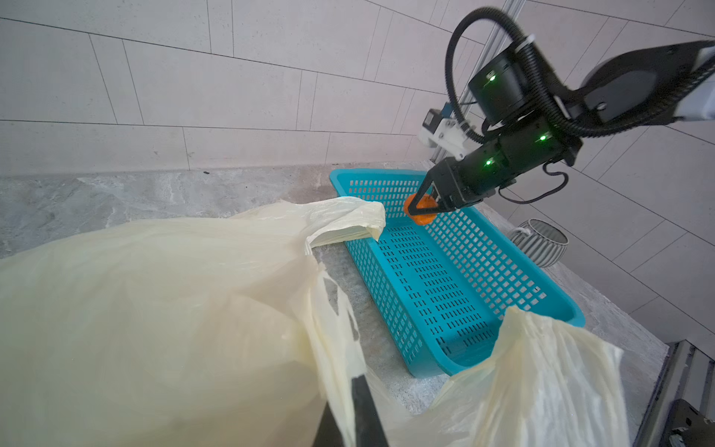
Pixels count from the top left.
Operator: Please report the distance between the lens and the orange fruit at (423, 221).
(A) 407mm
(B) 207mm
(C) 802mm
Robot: (A) 407mm
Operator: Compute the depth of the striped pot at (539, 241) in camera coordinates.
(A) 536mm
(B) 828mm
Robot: (A) 536mm
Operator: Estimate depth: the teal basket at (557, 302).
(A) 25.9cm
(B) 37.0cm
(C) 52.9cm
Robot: (B) 37.0cm
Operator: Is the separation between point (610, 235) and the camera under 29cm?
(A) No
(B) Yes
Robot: (A) No
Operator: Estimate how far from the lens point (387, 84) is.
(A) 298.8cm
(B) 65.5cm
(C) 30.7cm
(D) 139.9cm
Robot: (B) 65.5cm
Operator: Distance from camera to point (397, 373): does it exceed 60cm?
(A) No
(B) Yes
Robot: (A) No
